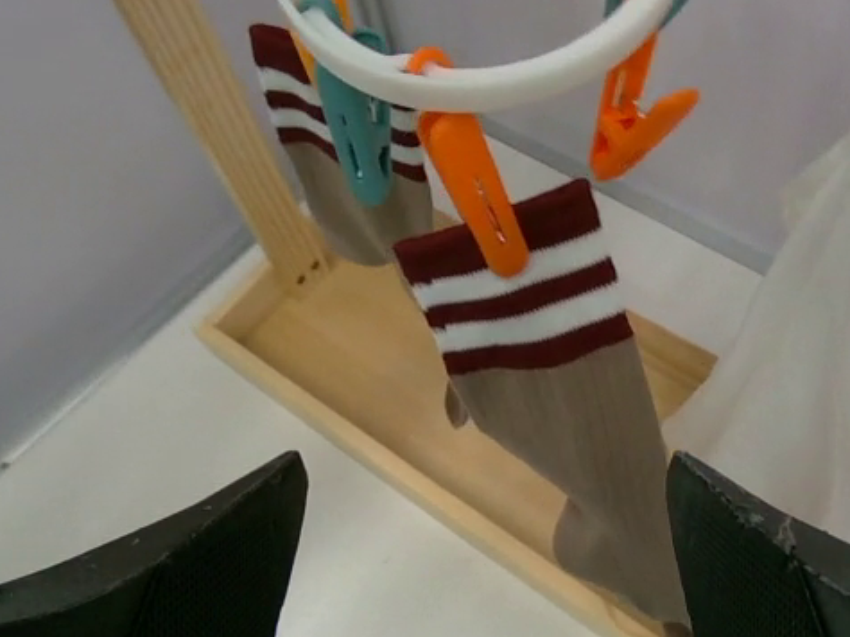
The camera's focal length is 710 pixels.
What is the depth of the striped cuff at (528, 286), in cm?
23.7
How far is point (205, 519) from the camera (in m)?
0.104
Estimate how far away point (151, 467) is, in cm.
64.6
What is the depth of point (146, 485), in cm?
63.8
